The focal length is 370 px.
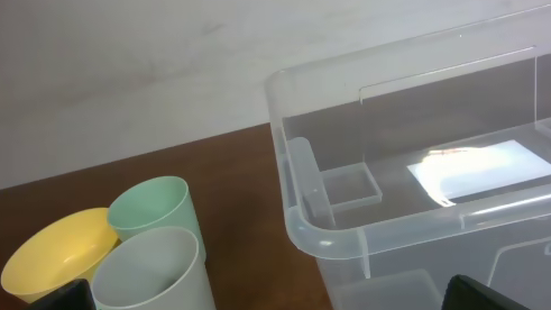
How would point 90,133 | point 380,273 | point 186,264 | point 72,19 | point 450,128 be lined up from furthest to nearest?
point 90,133 → point 72,19 → point 450,128 → point 186,264 → point 380,273

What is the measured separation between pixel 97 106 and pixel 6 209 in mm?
220

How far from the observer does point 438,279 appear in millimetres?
190

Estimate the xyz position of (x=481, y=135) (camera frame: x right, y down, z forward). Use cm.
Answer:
(24.4, -2.3, 43.0)

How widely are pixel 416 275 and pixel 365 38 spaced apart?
45.9 centimetres

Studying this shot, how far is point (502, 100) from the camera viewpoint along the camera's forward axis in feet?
1.347

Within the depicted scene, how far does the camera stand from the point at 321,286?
1.000 ft

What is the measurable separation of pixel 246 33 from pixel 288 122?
220mm

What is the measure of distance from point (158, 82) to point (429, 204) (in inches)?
17.15

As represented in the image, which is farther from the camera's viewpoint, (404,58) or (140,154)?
(140,154)

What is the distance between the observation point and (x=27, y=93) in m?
0.577

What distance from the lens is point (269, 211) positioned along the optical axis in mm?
412

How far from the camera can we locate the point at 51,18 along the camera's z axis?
53.2 centimetres

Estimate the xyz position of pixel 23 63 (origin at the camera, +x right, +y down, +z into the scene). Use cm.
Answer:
(-38.7, -14.0, 55.7)

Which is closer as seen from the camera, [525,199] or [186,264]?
[525,199]

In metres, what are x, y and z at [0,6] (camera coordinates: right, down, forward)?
(-0.395, -0.213, 0.523)

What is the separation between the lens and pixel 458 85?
0.399 m

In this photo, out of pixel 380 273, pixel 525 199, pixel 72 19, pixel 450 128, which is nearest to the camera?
pixel 525 199

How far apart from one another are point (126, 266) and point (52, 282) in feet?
0.579

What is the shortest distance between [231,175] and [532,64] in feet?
1.232

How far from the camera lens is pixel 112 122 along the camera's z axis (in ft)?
1.986

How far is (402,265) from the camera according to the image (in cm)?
18.2

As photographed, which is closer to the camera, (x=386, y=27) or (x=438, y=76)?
(x=438, y=76)
